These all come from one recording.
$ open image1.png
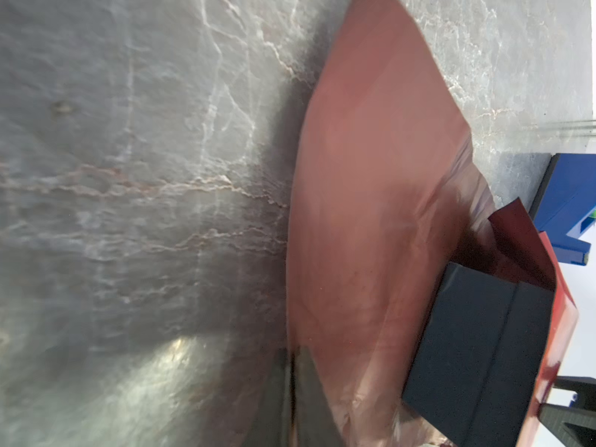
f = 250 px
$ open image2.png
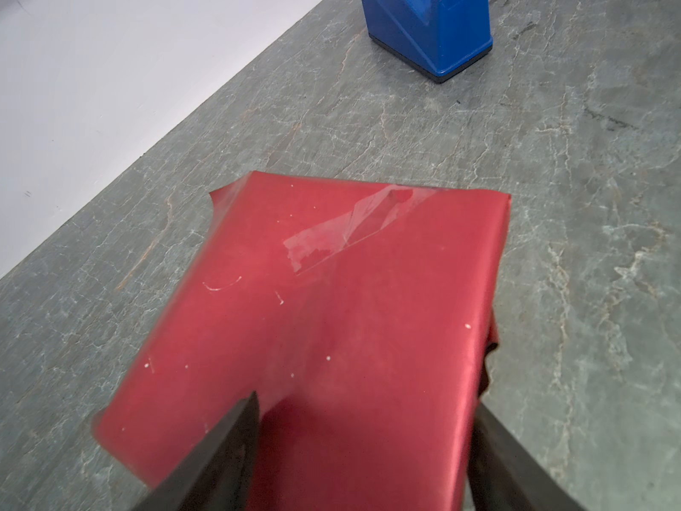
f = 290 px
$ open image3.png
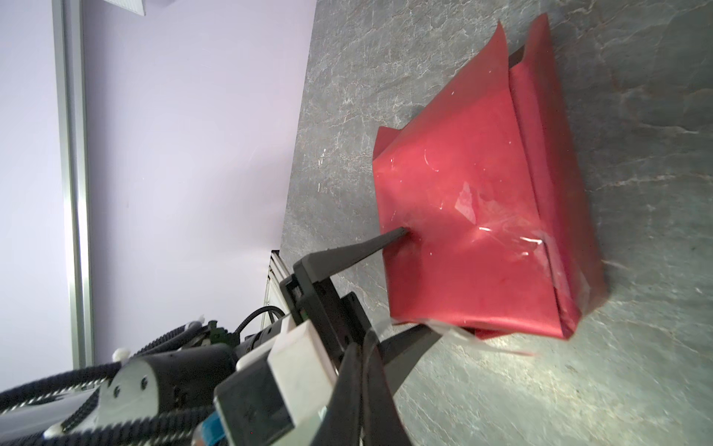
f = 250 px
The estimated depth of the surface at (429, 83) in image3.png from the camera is 28.9 cm.
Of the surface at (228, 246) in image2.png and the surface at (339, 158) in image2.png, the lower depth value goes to the surface at (228, 246) in image2.png.
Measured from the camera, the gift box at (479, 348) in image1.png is 20.3 cm away.
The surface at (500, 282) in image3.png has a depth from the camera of 14.2 cm.
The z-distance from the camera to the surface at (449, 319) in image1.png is 22.1 cm.
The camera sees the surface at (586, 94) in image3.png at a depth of 17.6 cm.
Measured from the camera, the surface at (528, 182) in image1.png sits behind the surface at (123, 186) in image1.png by 28.0 cm.
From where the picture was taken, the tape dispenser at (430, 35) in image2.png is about 25.0 cm away.
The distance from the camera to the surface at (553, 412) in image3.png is 18.6 cm.
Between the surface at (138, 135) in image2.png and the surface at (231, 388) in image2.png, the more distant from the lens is the surface at (138, 135) in image2.png.
